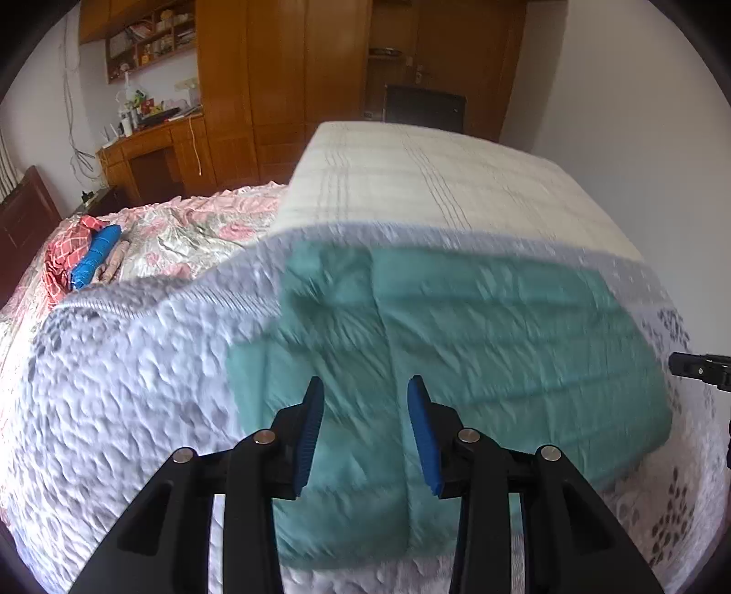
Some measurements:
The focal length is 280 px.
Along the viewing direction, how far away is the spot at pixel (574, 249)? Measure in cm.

47.5 cm

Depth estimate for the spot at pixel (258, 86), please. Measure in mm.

1381 mm

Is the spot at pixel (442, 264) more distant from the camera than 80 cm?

nope

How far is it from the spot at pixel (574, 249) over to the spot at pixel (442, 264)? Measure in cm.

38.0 cm

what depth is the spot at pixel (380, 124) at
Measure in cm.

87.8 cm

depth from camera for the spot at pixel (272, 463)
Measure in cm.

6.8 cm

